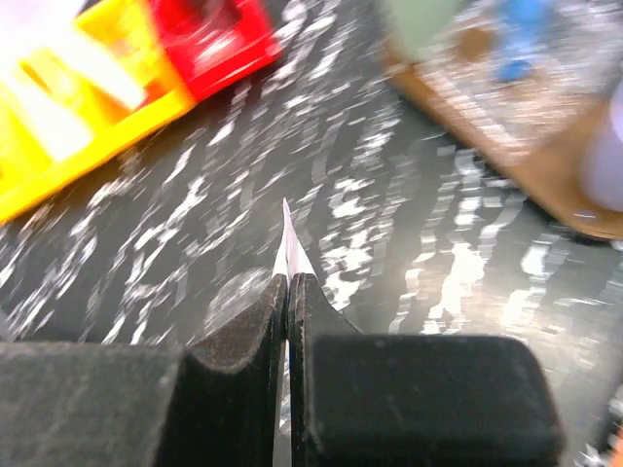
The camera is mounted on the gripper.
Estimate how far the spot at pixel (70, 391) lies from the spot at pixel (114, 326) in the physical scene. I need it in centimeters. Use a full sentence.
The distance of the spot at pixel (114, 326) from the spot at pixel (70, 391) is about 48.4 cm.
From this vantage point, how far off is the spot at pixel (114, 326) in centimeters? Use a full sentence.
The camera sees the spot at pixel (114, 326) at a depth of 45.3 cm.
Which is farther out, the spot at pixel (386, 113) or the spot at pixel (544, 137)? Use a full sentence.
Of the spot at pixel (386, 113) and the spot at pixel (544, 137), the one farther from the camera is the spot at pixel (386, 113).
